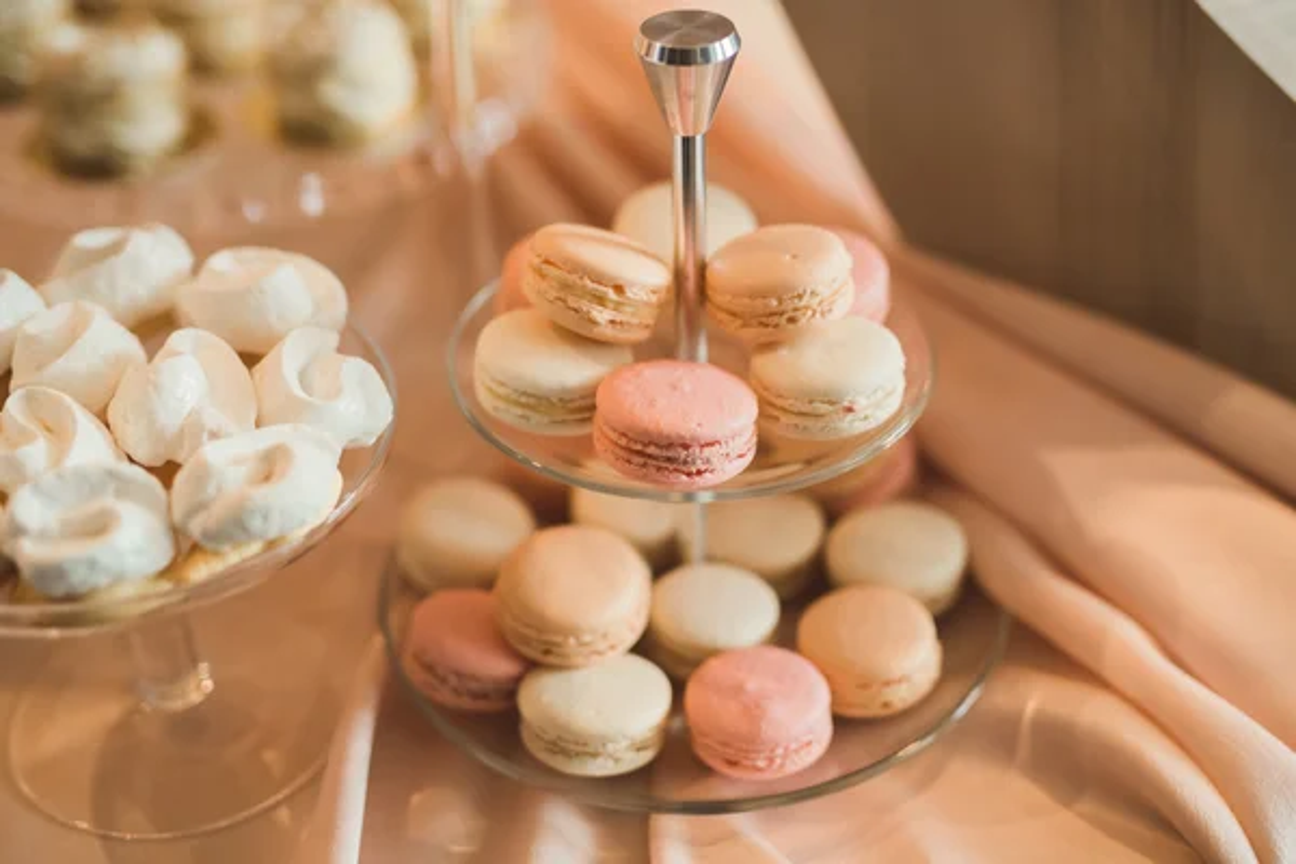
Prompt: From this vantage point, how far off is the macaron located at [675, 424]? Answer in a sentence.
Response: The camera sees the macaron located at [675, 424] at a depth of 59.5 cm.

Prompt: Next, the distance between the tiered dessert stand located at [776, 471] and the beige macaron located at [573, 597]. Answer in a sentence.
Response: The actual distance between the tiered dessert stand located at [776, 471] and the beige macaron located at [573, 597] is close to 7.8 cm.

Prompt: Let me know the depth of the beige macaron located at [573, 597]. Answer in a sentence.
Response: The beige macaron located at [573, 597] appears at a camera distance of 64.9 cm.

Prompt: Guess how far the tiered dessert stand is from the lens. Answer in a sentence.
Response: Along the camera's viewing axis, the tiered dessert stand is 61.0 cm out.

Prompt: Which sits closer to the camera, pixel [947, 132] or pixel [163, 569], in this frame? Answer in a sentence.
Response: Of pixel [947, 132] and pixel [163, 569], the lower depth value goes to pixel [163, 569].

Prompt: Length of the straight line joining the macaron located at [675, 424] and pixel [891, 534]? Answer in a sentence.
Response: The distance separating the macaron located at [675, 424] and pixel [891, 534] is roughly 13.3 cm.

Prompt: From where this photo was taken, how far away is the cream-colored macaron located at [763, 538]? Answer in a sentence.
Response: From the lens, the cream-colored macaron located at [763, 538] is about 70.6 cm away.

